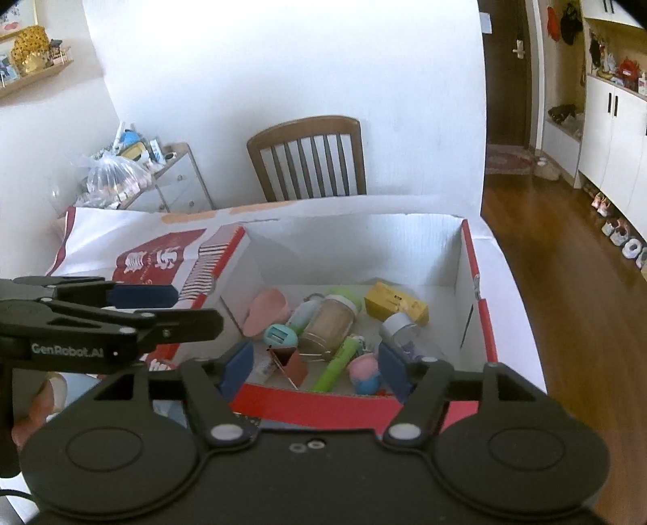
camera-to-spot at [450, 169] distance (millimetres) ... 1153
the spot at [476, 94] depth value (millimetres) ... 900
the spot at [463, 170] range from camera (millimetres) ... 1144
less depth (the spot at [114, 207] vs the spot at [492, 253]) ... spot at [492, 253]
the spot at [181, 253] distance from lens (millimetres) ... 550
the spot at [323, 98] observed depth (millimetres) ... 1028
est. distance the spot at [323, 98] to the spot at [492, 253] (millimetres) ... 940
